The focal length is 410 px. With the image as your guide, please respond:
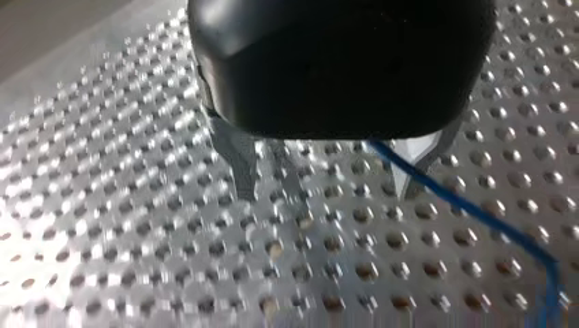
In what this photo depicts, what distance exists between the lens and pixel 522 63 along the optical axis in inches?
9.02

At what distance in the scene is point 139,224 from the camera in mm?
221

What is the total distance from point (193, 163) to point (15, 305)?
11.3 cm

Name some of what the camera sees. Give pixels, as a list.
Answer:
- cable (471, 212)

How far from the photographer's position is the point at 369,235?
19.0 centimetres

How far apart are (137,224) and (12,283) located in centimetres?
7.0

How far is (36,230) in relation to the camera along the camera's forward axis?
233 millimetres

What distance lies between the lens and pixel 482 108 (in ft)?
0.715

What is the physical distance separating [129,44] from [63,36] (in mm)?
89

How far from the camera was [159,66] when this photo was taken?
0.975ft

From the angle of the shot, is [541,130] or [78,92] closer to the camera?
[541,130]

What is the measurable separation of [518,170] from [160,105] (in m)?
0.211

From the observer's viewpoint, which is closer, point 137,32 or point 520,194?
point 520,194

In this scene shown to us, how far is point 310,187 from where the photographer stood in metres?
0.212

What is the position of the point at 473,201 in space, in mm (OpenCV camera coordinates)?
(82, 11, 190)

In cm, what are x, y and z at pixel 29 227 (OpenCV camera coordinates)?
(-14.9, 2.8, 23.5)

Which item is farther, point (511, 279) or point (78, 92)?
point (78, 92)

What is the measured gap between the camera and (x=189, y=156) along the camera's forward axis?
0.241m
